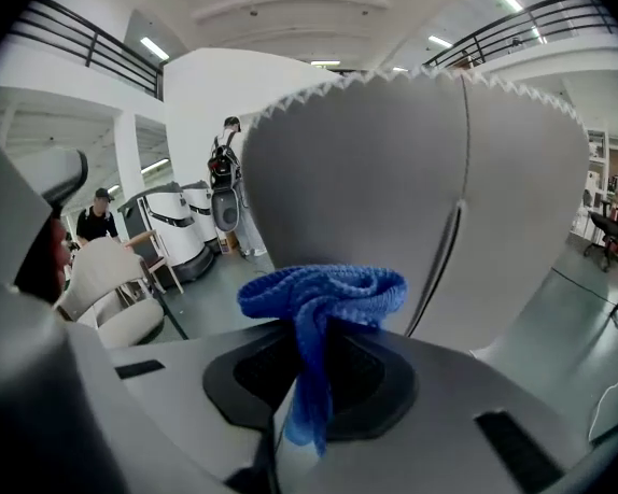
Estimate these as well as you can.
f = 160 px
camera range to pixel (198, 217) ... 1.89 m
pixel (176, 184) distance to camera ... 1.43 m
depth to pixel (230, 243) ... 2.10 m
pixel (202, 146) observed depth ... 1.99 m
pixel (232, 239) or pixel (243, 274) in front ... pixel (243, 274)
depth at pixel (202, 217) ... 1.93 m
